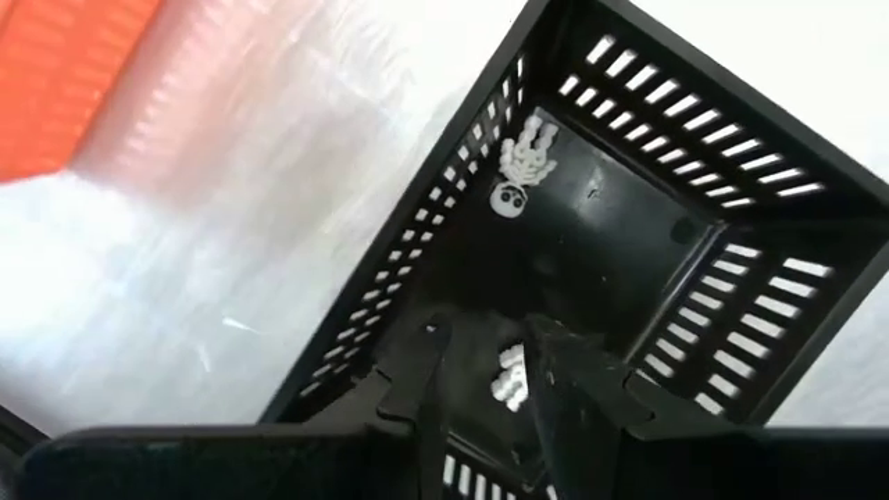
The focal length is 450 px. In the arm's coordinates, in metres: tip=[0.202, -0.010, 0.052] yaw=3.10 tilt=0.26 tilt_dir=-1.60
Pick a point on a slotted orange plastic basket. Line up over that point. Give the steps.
Slotted orange plastic basket: pixel (70, 39)
Spot straight below the gripper: (476, 292)
Error right in the image ≈ -0.121 m
Error up in the image ≈ 0.080 m
Image right, in the arm's axes = (cos(yaw), sin(yaw)) = (cos(3.10), sin(3.10)) = (-0.999, 0.042)
Image up, in the arm's axes = (-sin(yaw), cos(yaw)) = (-0.042, -0.999)
Move = error right * image right + error up * image up = -0.121 * (-0.999, 0.042) + 0.080 * (-0.042, -0.999) = (0.118, -0.085) m
New position = tip + move = (0.202, -0.010) + (0.118, -0.085) = (0.320, -0.095) m
Length of the move = sqrt(0.118^2 + (-0.085)^2) = 0.145 m
Lined up before the move (within 0.02 m)? 0.145 >= 0.02, so no
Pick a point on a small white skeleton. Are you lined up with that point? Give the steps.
Small white skeleton: pixel (525, 167)
Spot straight below the gripper: (476, 292)
Error right in the image ≈ 0.015 m
Error up in the image ≈ 0.045 m
Image right, in the arm's axes = (cos(yaw), sin(yaw)) = (cos(3.10), sin(3.10)) = (-0.999, 0.042)
Image up, in the arm's axes = (-sin(yaw), cos(yaw)) = (-0.042, -0.999)
Move = error right * image right + error up * image up = 0.015 * (-0.999, 0.042) + 0.045 * (-0.042, -0.999) = (-0.017, -0.044) m
New position = tip + move = (0.202, -0.010) + (-0.017, -0.044) = (0.185, -0.054) m
Length of the move = sqrt((-0.017)^2 + (-0.044)^2) = 0.047 m
Lined up (within 0.02 m)? 0.047 >= 0.02, so no
